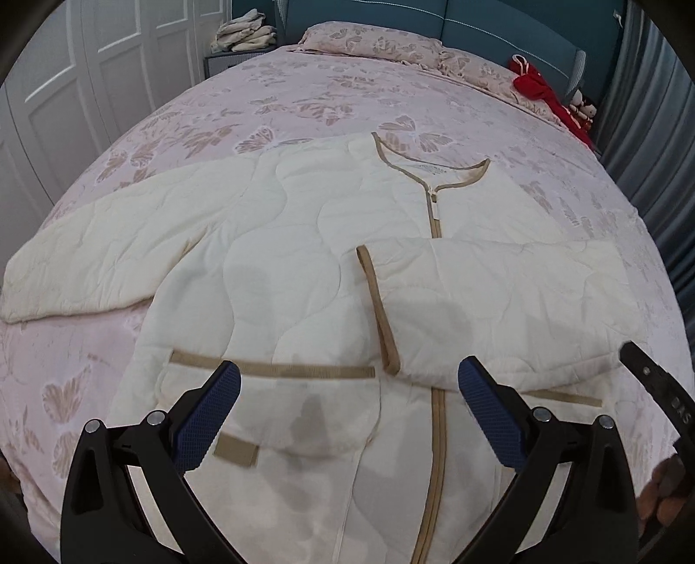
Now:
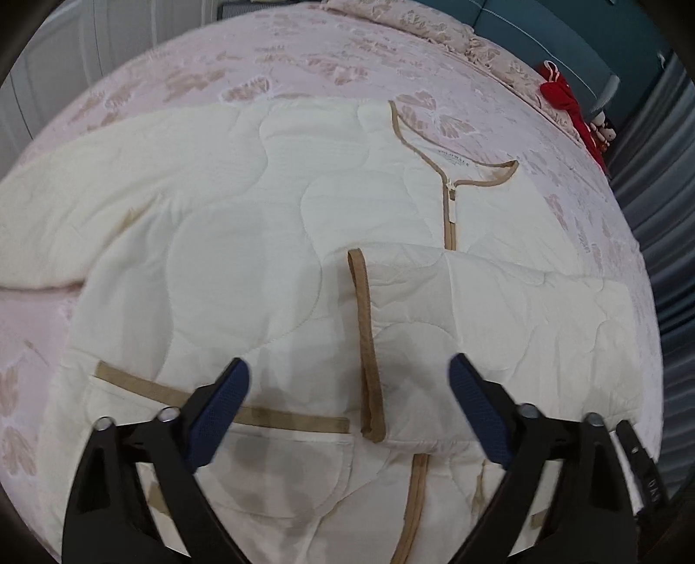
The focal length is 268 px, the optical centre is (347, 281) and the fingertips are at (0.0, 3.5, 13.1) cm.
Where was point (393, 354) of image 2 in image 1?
[398, 309]
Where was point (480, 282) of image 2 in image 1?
[462, 257]
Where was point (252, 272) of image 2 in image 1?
[289, 272]
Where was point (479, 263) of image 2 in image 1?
[460, 244]
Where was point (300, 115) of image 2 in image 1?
[304, 157]
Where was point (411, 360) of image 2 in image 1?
[411, 311]
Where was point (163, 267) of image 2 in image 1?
[222, 276]
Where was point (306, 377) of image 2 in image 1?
[338, 338]
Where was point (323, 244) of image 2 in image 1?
[338, 247]
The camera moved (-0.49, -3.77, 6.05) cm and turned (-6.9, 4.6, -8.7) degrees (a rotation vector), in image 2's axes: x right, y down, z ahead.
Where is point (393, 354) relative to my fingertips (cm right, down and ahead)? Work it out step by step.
In image 1: (398, 309)
Lens distortion: small
With the camera's turn undone = (398, 309) rotated by (6.9, -4.6, 8.7) degrees = (373, 282)
Parallax in y = 282 − 354 = -72 px
Pixels from centre = 282 − 281 = 1 px
Depth = (focal length × move down − pixels from centre × move ahead) / parallax = (268 × (-3.77) − 1 × 6.05) / (-72) = (-1010.36 − 6.05) / (-72) = -1016.41 / (-72) = 14.1 cm
Right of the camera = (x − centre x) × depth / focal length = (393 − 347) × 14.1 / 268 = 2.4 cm
Down from the camera = (y − centre y) × depth / focal length = (354 − 281) × 14.1 / 268 = 3.8 cm
Offset = (right, down, depth) − fingertips = (2.4, 3.8, 14.1) − (0.0, 3.5, 13.1) = (2.4, 0.3, 1.0) cm
Between the fingers? maybe
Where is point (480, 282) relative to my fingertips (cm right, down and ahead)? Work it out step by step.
In image 1: (462, 257)
Lens distortion: small
With the camera's turn undone = (462, 257) rotated by (6.9, -4.6, 8.7) degrees = (443, 241)
Parallax in y = 241 − 282 = -41 px
Pixels from centre = 241 − 281 = -40 px
Depth = (focal length × move down − pixels from centre × move ahead) / parallax = (268 × (-3.77) − (-40) × 6.05) / (-41) = (-1010.36 − (-242)) / (-41) = -768.36 / (-41) = 18.7 cm
Right of the camera ≈ 10.1 cm
Down from the camera ≈ 0.1 cm
Offset = (right, down, depth) − fingertips = (10.1, 0.1, 18.7) − (0.0, 3.5, 13.1) = (10.1, -3.4, 5.6) cm
Between the fingers? no
